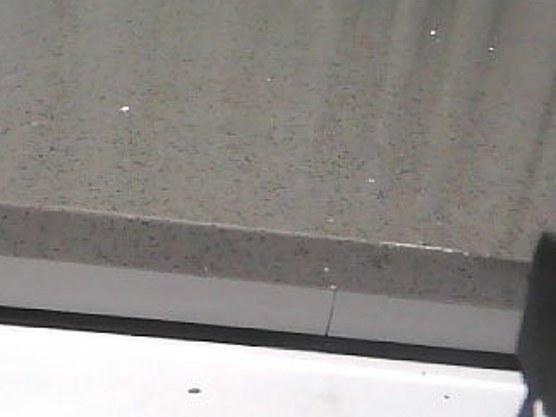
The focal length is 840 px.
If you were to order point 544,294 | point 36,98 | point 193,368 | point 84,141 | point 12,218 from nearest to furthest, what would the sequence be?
point 544,294 → point 12,218 → point 193,368 → point 84,141 → point 36,98

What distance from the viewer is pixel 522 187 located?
641 millimetres

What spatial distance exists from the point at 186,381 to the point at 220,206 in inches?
4.43

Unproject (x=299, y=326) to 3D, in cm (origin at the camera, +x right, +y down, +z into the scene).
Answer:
(1.4, 7.9, 59.1)

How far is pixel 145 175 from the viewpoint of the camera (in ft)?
1.905

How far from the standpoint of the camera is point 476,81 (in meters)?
0.812

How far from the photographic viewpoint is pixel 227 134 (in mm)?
648

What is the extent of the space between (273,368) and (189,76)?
0.277 m

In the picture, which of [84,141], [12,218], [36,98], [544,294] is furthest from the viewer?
[36,98]

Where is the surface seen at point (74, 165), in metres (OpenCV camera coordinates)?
(-0.141, -0.029, 0.578)

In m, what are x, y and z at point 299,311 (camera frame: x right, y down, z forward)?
(0.014, 0.068, 0.582)

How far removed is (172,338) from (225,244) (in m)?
0.086

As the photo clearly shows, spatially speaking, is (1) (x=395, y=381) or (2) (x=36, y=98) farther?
(2) (x=36, y=98)

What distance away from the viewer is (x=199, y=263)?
0.555 metres

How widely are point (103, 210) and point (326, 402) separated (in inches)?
7.38

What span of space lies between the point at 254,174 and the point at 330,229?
3.06 inches

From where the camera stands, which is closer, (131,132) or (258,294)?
(258,294)

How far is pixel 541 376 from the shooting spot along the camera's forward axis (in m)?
0.101

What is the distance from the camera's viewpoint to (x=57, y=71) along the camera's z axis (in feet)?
2.297

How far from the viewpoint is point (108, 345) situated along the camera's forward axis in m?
0.576

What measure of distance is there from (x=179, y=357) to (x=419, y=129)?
0.903ft

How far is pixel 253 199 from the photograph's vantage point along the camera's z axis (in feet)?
1.880

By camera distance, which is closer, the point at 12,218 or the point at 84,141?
the point at 12,218
